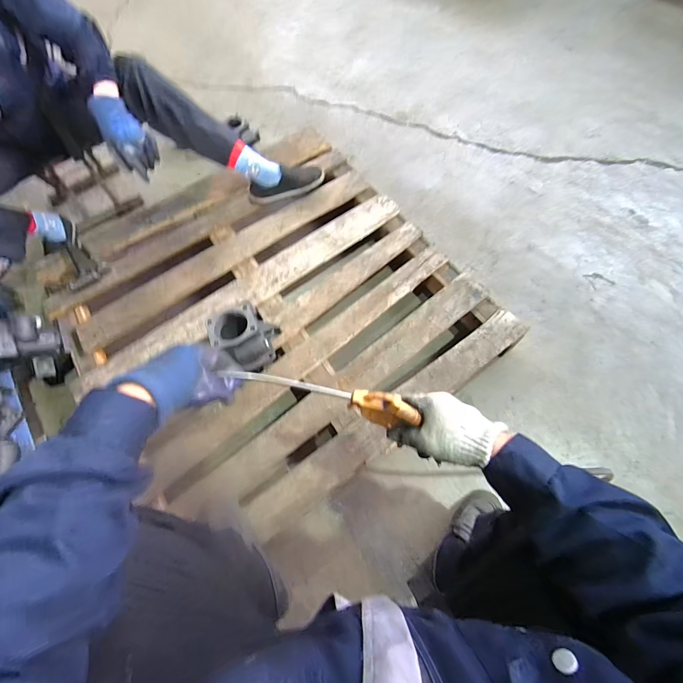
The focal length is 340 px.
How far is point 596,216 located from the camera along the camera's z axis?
1155mm

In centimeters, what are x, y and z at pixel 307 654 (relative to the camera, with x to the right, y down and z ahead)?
(-2.5, 22.4, 24.1)

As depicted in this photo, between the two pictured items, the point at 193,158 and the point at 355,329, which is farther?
the point at 193,158

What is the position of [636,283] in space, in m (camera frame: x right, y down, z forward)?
(0.858, -0.169, 0.980)

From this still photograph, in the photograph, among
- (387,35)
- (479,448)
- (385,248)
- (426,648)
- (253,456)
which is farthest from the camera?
(387,35)

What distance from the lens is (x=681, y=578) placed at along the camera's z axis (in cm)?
26.1

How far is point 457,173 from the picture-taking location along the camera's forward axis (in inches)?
50.25

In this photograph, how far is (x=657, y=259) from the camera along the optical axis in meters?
1.026

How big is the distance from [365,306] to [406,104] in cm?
119.2

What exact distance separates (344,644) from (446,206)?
1.201m

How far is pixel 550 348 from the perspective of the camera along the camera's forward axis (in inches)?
35.76

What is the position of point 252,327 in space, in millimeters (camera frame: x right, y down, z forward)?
(-188, -29, 708)

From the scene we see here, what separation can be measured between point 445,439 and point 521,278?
0.901 meters

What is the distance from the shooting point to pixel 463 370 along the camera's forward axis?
2.550 ft

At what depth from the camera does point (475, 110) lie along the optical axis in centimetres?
146.5

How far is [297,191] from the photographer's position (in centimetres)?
101.8

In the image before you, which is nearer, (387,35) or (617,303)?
(617,303)

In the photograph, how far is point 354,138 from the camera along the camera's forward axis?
4.508 feet

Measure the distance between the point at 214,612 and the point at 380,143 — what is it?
1.499 metres

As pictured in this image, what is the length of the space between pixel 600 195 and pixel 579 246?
0.808ft

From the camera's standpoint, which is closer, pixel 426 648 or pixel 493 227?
pixel 426 648

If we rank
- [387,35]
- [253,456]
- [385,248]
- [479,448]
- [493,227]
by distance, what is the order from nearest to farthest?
[479,448] → [253,456] → [385,248] → [493,227] → [387,35]

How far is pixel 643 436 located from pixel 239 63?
2.158m
